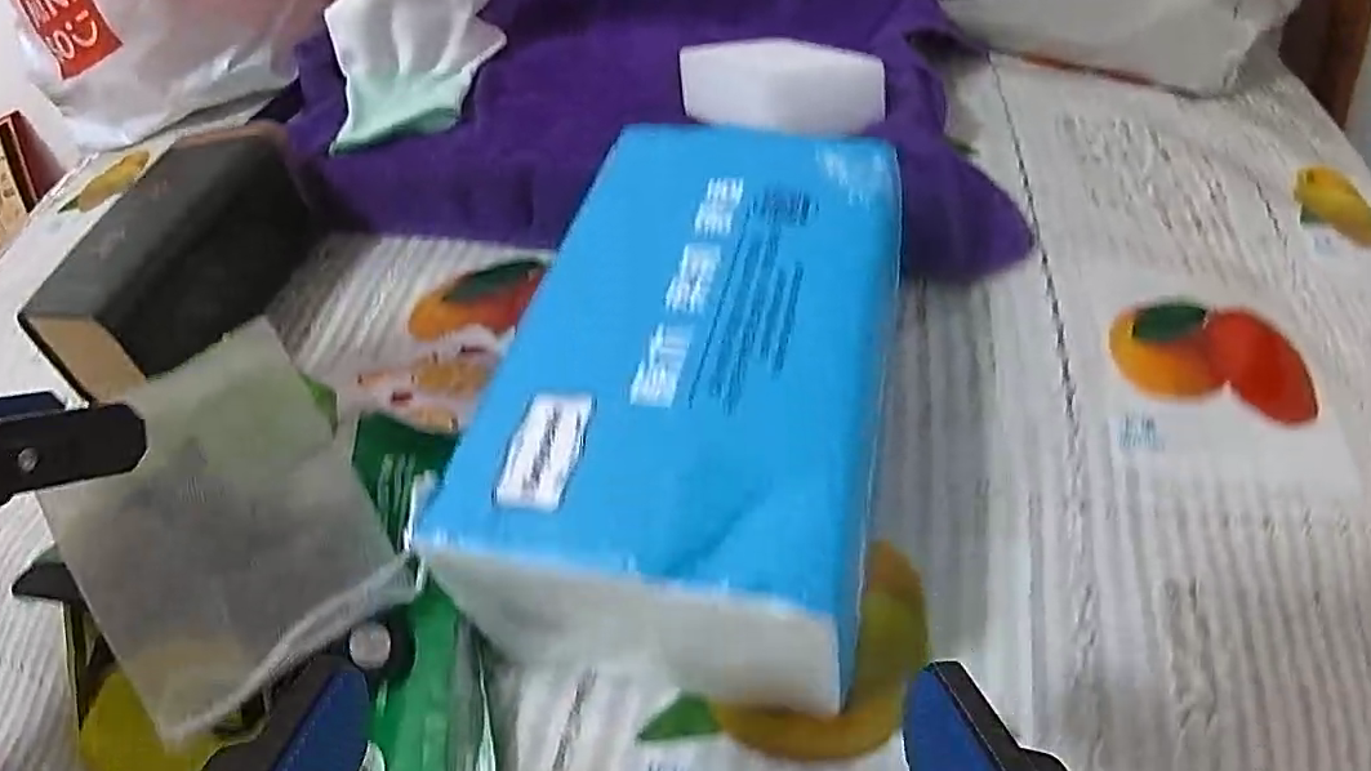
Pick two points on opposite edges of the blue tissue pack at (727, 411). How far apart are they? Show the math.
Actual size ≈ 8.4 cm
Opposite edges: (492, 383), (879, 430)
Apparent size = √((879 - 492)² + (430 - 383)²) = 390 px
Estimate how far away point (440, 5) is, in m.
0.38
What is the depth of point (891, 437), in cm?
21.8
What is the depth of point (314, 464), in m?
0.20
